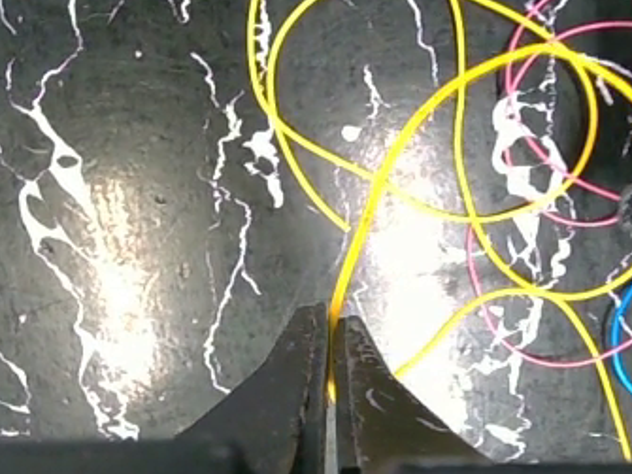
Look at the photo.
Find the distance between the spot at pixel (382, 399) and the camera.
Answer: about 96 millimeters
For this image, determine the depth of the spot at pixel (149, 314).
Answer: about 262 millimeters
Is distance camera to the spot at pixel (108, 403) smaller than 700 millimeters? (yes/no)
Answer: yes
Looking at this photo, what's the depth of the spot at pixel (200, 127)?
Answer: about 253 millimeters
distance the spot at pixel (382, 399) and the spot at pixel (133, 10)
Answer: about 193 millimeters
